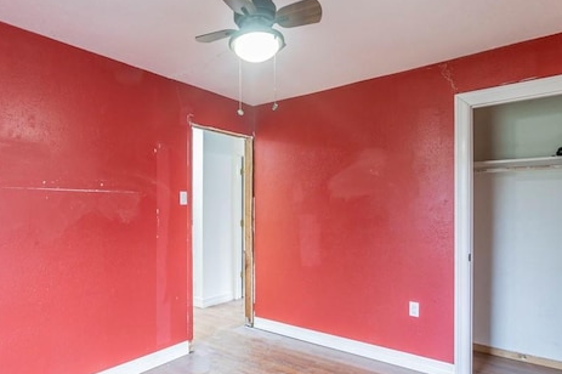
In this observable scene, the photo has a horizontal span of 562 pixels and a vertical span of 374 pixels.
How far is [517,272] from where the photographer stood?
3.29 m

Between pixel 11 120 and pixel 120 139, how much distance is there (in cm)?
73

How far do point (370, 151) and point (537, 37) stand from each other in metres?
1.28

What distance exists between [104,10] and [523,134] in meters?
3.35

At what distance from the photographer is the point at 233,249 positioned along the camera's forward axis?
16.4 ft

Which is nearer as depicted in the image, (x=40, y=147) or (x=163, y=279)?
(x=40, y=147)

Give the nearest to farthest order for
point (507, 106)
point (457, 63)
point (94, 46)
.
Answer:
point (94, 46), point (457, 63), point (507, 106)

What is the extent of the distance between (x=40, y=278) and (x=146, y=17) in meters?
1.73

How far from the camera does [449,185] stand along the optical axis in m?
2.86

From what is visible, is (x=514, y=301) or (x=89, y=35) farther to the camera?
(x=514, y=301)

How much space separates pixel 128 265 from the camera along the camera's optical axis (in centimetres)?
264

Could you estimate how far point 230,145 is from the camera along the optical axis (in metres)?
5.03

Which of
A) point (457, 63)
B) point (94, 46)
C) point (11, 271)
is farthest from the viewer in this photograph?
point (457, 63)

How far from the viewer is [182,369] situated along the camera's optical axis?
2746mm

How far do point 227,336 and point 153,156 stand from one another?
192cm

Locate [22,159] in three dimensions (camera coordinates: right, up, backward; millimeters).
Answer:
(-1590, 167, -2088)

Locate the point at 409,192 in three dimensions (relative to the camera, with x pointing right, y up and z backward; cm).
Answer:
(101, -5, -304)

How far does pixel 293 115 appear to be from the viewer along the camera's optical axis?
3.72 metres

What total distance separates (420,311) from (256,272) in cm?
166

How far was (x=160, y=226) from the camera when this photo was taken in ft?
9.54

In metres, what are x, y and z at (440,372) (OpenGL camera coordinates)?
(1.19, -1.41, -2.83)

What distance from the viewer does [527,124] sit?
333 cm
